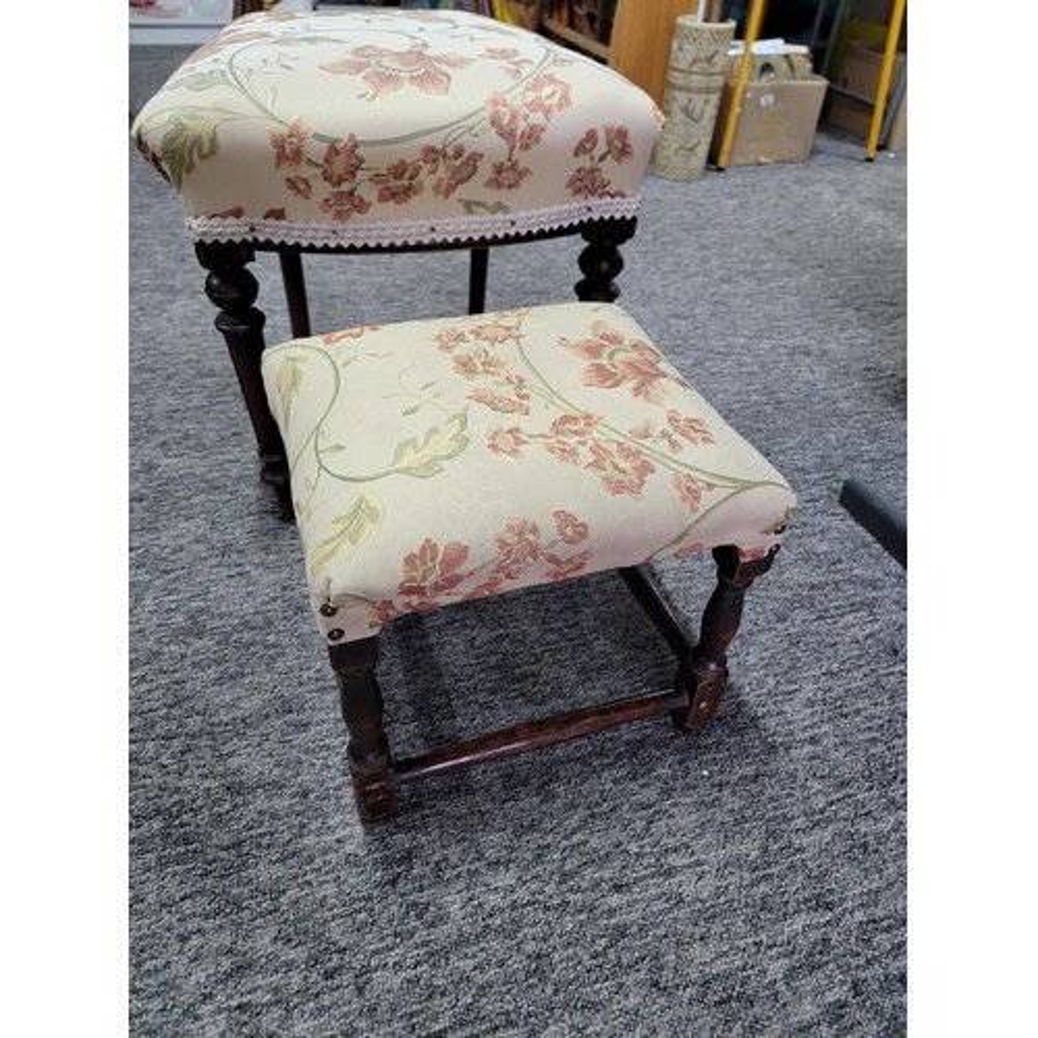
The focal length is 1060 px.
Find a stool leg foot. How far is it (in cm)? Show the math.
Position in the image: (248, 353)
Endpoints: (221, 243), (289, 520)
Size in pixels = sqrt((289 - 221)**2 + (520 - 243)**2) = 285 px
Actual size ~ 29.9 cm
Depth = focal length * actual size / size in pixels = 1060 * 29.9 / 285 = 111.2 cm
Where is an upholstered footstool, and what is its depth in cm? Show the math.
Position in the image: (509, 499)
Endpoints: (293, 482), (791, 515)
Size in pixels = sqrt((791 - 293)**2 + (515 - 482)**2) = 499 px
Actual size ~ 40.7 cm
Depth = focal length * actual size / size in pixels = 1060 * 40.7 / 499 = 86.5 cm
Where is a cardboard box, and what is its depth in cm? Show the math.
Position in the image: (773, 121)
Endpoints: (711, 156), (827, 88)
Size in pixels = sqrt((827 - 711)**2 + (156 - 88)**2) = 134 px
Actual size ~ 31.1 cm
Depth = focal length * actual size / size in pixels = 1060 * 31.1 / 134 = 246.0 cm
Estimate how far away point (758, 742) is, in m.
1.094
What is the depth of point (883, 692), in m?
1.154
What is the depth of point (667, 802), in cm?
103.9
